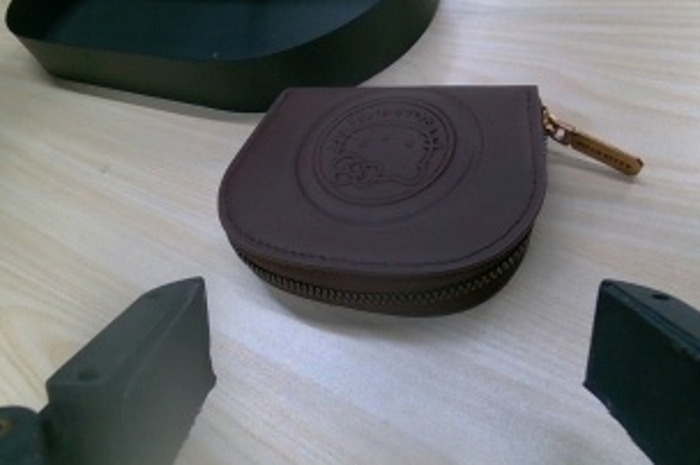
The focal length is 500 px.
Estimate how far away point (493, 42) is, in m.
0.225
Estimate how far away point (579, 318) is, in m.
0.147
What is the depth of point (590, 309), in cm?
14.8
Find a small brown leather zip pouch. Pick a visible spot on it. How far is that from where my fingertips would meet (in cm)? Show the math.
Where the fingertips would meet: pixel (393, 302), depth ≈ 11.2 cm
Small brown leather zip pouch: pixel (385, 178), depth ≈ 16.0 cm
Ahead = object depth − fingertip depth = 16.0 − 11.2 = 4.8 cm
Right of the fingertips ≈ 0.1 cm
Down from the fingertips ≈ -3.7 cm
Straight-line distance = √(ahead² + right² + down²) = √(4.8² + 0.1² + (-3.7)²) = 6.1 cm
